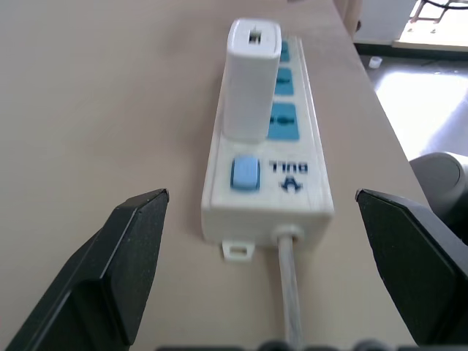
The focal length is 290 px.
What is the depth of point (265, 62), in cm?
12.3
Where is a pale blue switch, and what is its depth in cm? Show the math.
Position in the image: (246, 166)
Edge pixels: (231, 173), (259, 173)
Size in the image = 259 - 231 = 28 px
Real size: about 1.3 cm
Distance = focal length * real size / size in the image = 290 * 1.3 / 28 = 13.5 cm
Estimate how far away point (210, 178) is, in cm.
13.7
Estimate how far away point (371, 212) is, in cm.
9.4
